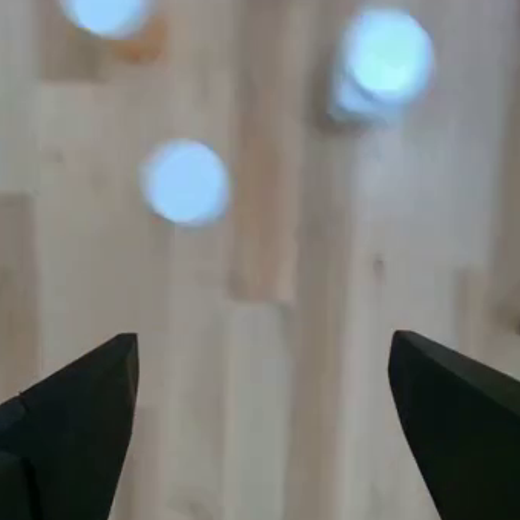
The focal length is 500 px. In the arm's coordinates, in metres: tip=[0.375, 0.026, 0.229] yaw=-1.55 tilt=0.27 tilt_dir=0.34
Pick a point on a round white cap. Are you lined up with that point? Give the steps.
Round white cap: at (388, 43)
Spot straight below the gripper: (267, 263)
Gap right in the picture ≈ 0.055 m
Gap up in the picture ≈ 0.114 m
Picture right, in the arm's axes = (cos(yaw), sin(yaw)) = (cos(-1.55), sin(-1.55)) = (0.021, -1.000)
Picture up, in the arm's axes = (-sin(yaw), cos(yaw)) = (1.000, 0.021)
Move = gap right × picture right + gap up × picture up = 0.055 × (0.021, -1.000) + 0.114 × (1.000, 0.021) = (0.115, -0.053) m
New position = tip + move = (0.375, 0.026) + (0.115, -0.053) = (0.490, -0.027) m
Length of the move = √(0.115² + (-0.053)²) = 0.127 m
Lined up (within 0.02 m)? 0.127 ≥ 0.02, so no
